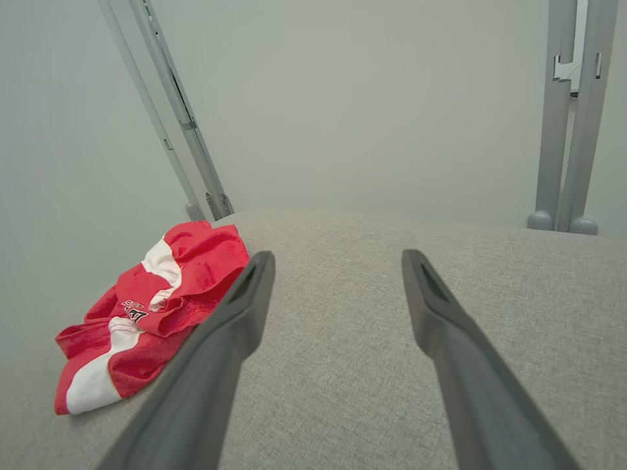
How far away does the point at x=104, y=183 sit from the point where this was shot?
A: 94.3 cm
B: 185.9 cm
A
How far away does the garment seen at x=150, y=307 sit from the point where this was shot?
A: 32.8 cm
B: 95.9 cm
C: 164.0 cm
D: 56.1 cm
A
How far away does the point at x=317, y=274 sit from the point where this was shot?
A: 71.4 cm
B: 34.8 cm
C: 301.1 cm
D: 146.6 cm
B
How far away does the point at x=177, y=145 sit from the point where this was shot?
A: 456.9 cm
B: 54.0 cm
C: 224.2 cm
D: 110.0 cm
D
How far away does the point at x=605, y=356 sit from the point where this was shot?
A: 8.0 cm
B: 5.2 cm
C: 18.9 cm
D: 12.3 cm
C
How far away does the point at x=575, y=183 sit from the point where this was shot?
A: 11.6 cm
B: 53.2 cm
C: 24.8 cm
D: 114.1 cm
B
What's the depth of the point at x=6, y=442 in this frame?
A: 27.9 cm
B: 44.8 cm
A
